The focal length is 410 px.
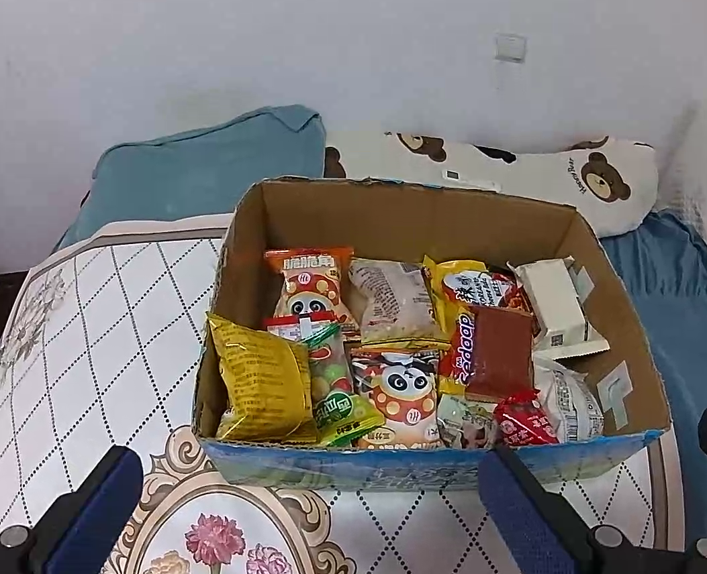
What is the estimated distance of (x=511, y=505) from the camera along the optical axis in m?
0.09

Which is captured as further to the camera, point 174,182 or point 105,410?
point 174,182

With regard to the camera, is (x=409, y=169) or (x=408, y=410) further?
(x=409, y=169)

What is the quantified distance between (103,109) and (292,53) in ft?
2.02

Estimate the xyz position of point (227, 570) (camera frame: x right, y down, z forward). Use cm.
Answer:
(-9.3, 22.0, 25.4)

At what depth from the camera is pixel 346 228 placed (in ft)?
1.34

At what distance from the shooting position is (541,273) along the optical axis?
14.93 inches

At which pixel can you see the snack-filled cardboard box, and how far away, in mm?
[430,466], 233 mm

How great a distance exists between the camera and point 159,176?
106.5cm

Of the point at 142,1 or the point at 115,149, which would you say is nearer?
the point at 142,1

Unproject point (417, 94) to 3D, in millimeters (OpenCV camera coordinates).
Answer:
(192, -547, 1076)

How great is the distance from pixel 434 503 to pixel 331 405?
119 millimetres

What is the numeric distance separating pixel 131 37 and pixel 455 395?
1.20m

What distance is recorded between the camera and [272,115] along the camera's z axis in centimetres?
107.8

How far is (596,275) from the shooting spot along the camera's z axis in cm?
36.2

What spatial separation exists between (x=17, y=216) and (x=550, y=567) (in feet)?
6.32

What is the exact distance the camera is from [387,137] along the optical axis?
112.4cm

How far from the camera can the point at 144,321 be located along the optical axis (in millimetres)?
386
